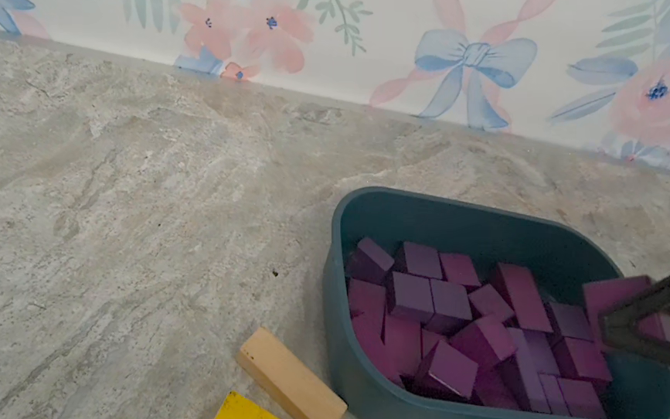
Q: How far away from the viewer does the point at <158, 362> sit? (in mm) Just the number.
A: 332
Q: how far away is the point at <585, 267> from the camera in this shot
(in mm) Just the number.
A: 452
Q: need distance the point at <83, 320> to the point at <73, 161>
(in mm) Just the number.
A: 138
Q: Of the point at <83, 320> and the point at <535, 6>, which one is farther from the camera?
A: point at <535, 6>
